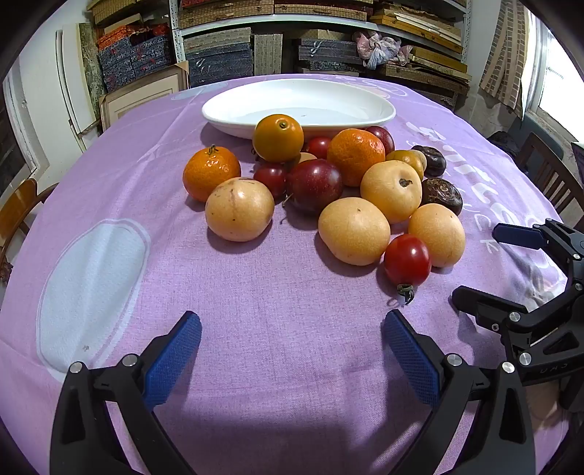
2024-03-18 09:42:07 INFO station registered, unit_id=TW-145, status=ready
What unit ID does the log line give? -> The log line gives the unit ID as TW-145.
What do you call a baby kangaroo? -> A joey.
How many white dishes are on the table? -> Just one.
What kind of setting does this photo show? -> It shows a cloth-covered table indoors, with shelves behind it and a window to one side.
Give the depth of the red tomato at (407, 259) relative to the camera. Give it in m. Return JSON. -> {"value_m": 0.108}
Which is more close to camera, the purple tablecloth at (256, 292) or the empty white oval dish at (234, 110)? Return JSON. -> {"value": "purple tablecloth"}
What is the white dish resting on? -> The white dish is resting on the table, on top of the cloth that covers it.
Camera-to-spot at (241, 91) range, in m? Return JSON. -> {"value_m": 0.298}
